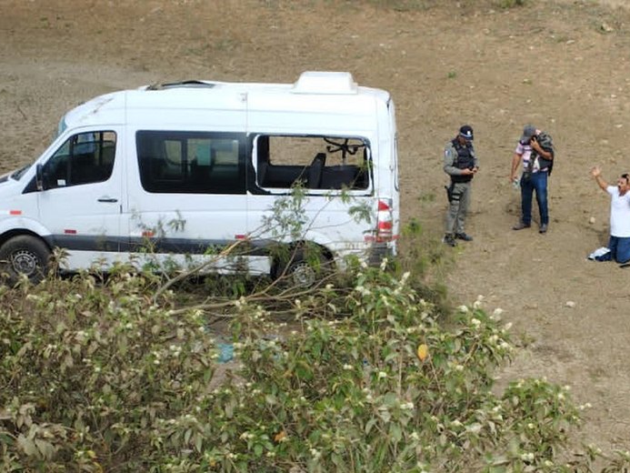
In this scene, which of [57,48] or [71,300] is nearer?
[71,300]

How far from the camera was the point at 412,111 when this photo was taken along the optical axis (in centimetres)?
1701

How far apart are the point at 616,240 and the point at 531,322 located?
1969 millimetres

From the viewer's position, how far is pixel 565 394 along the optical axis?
5194mm

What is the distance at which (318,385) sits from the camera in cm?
552

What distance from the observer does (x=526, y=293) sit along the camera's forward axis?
11.3 meters

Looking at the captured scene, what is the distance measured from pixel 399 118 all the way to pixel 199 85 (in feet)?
20.7

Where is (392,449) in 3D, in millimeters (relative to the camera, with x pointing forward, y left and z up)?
(4807, -349, -963)

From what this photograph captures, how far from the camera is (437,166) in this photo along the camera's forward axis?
15057 mm

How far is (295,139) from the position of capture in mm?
12038

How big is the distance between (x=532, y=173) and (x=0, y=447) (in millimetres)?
9138

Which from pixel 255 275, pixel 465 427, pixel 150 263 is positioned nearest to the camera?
pixel 465 427

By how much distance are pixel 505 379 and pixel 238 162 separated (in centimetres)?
335

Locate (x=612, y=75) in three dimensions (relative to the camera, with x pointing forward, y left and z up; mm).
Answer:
(17762, -4958, 2676)

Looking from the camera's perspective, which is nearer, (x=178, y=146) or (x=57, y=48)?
(x=178, y=146)

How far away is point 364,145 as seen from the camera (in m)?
10.5

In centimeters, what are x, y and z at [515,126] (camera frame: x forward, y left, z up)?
(1620, -304, 167)

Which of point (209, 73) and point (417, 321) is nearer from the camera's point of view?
point (417, 321)

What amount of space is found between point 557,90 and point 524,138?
4.95 meters

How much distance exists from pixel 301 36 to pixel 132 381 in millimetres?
15457

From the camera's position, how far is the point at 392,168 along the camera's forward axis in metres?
10.5

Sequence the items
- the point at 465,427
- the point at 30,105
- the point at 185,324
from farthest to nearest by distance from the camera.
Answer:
the point at 30,105 → the point at 185,324 → the point at 465,427

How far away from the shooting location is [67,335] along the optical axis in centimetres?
533
